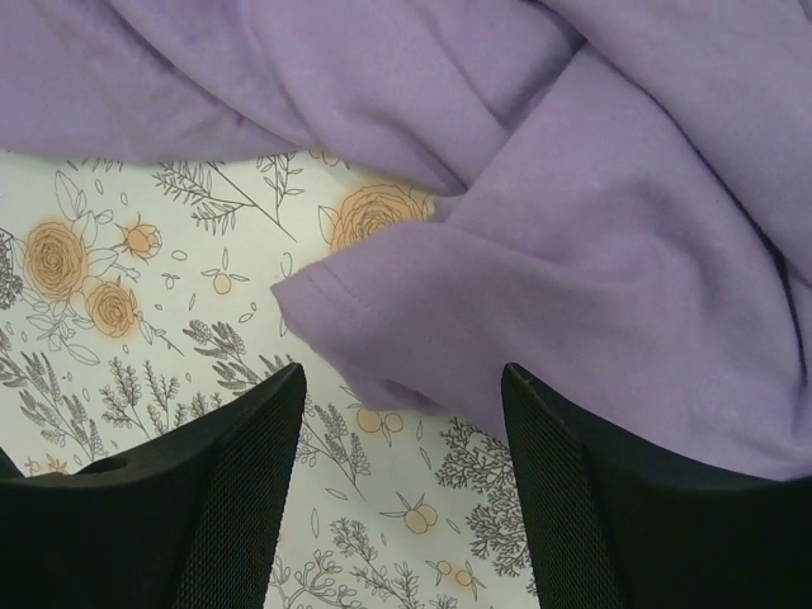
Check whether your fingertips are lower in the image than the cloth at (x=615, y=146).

Yes.

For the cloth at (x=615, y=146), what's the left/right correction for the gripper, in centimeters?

Roughly 6.2 cm right.

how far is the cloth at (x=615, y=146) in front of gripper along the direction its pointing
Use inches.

Something like 1.9 in.

